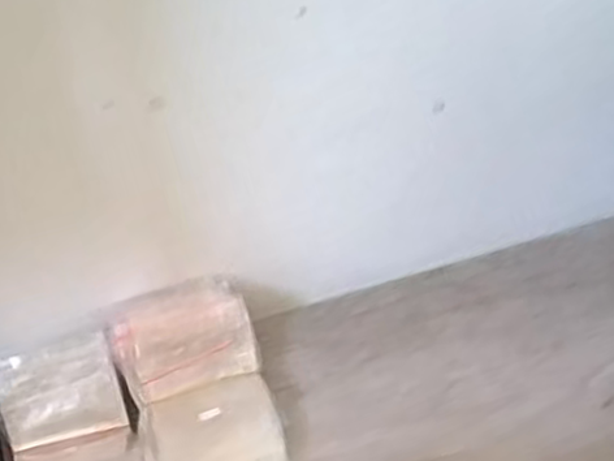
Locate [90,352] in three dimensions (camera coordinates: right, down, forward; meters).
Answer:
(-0.189, 0.106, 0.786)

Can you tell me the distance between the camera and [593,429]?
795mm

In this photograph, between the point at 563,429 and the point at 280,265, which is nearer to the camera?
the point at 563,429

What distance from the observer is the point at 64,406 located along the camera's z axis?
0.778 meters

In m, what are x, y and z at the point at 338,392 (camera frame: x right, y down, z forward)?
(0.030, 0.151, 0.841)

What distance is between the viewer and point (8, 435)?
0.778 m

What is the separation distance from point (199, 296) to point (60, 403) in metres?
0.150

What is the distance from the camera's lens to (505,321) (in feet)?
2.936

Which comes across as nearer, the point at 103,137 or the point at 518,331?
the point at 103,137

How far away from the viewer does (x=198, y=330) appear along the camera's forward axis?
0.787 m

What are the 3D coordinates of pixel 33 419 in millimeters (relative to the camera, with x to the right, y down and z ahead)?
(-237, 163, 776)

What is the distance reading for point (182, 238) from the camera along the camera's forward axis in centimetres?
81.2

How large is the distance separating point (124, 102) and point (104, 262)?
17.1 cm

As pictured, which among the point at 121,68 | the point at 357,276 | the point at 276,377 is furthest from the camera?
the point at 357,276

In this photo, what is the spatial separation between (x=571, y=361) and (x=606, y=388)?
4.2cm

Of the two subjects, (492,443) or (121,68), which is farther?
(492,443)

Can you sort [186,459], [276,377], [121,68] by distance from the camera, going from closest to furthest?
[121,68] → [186,459] → [276,377]

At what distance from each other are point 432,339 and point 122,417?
0.304 m

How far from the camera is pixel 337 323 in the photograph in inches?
35.53

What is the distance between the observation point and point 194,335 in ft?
2.580

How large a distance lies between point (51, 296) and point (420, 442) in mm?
355

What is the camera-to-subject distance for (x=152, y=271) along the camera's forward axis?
2.660 ft

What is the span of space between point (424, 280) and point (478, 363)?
11.9cm
